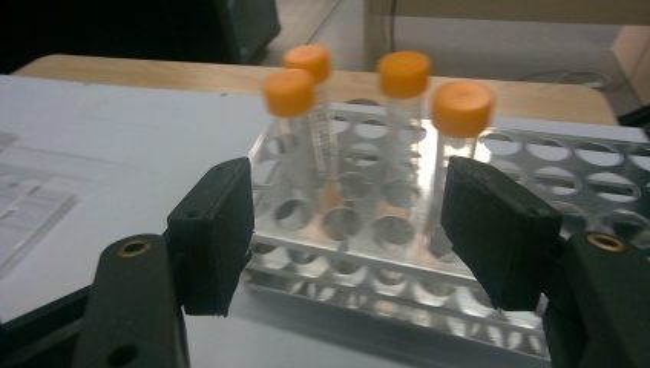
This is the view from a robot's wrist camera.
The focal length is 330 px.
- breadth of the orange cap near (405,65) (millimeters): 19
